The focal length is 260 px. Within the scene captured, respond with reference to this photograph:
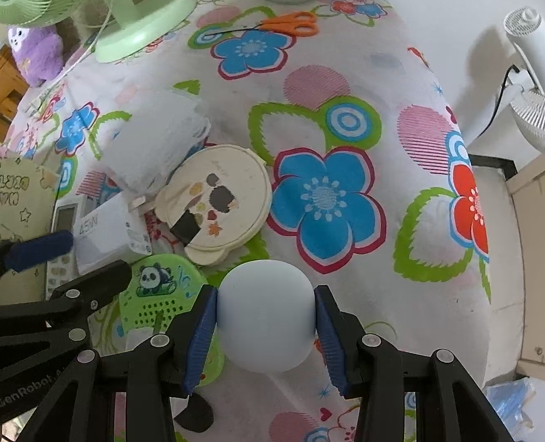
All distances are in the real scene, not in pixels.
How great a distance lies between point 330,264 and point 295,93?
0.135 metres

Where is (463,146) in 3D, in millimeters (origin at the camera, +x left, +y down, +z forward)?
(-156, -62, 159)

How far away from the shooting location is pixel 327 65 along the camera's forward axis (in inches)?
7.56

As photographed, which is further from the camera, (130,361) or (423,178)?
(423,178)

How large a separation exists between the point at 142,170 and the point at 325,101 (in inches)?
5.68

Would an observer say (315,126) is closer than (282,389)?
No

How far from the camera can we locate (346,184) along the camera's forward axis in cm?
16.1

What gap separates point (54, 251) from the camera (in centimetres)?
12.6

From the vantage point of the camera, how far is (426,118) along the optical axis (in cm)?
16.8

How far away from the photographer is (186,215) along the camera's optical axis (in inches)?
6.32

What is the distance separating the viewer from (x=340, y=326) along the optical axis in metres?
0.084

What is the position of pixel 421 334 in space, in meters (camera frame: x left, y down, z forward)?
(-0.094, 0.070, 0.128)

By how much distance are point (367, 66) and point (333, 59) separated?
31 mm

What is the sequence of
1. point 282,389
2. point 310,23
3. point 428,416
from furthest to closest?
point 310,23 > point 282,389 > point 428,416

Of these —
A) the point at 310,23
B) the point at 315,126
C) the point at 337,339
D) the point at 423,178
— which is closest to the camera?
the point at 337,339

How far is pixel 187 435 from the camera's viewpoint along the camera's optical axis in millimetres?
126

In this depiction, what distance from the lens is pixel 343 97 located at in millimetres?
180

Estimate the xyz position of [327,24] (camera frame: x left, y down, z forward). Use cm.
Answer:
(-6.2, -21.3, 21.1)

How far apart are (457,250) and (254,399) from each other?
165 millimetres

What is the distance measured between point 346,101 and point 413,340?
178mm

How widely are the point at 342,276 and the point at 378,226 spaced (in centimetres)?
4.0

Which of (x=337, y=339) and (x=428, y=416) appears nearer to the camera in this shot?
(x=428, y=416)

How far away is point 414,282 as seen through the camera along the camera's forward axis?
13.8 centimetres
